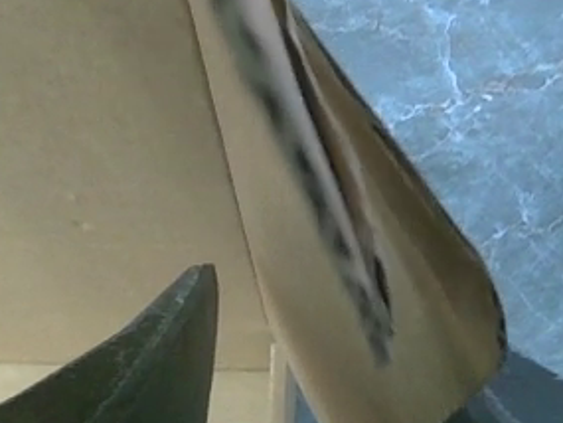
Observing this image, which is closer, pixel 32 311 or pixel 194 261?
pixel 194 261

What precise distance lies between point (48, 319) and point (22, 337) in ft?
0.08

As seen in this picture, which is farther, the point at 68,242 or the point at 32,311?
the point at 32,311

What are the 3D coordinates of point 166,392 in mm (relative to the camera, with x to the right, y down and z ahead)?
(-14, 22, 97)

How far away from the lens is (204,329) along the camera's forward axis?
0.13m

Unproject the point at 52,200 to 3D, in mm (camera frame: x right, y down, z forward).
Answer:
(-48, -2, 164)

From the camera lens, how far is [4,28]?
111 millimetres

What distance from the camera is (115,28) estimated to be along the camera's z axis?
0.11 meters

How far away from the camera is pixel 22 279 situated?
21.0 cm

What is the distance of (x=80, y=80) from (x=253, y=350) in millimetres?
156

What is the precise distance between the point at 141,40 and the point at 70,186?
5.5 centimetres

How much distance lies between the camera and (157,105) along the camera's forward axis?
5.06 inches

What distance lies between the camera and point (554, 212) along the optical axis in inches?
11.82

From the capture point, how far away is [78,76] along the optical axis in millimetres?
122

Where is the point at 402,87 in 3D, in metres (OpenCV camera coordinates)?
(0.051, -0.052, 0.324)

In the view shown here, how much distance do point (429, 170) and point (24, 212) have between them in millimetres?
182

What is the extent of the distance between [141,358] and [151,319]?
17 millimetres

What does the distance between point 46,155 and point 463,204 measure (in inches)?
7.72

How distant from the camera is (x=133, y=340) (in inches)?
4.21

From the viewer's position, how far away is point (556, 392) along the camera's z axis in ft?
0.28
